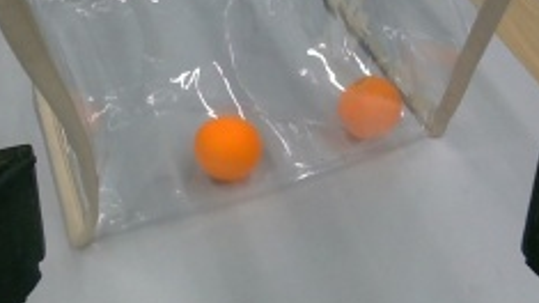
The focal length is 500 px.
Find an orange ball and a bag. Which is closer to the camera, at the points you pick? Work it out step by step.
Orange ball: pixel (228, 138), depth ≈ 28.5 cm
Bag: pixel (248, 3), depth ≈ 39.4 cm
Comparison: 28.5 < 39.4
Answer: orange ball
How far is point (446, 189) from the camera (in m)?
0.316
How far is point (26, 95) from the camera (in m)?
0.333
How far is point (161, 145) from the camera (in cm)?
31.8
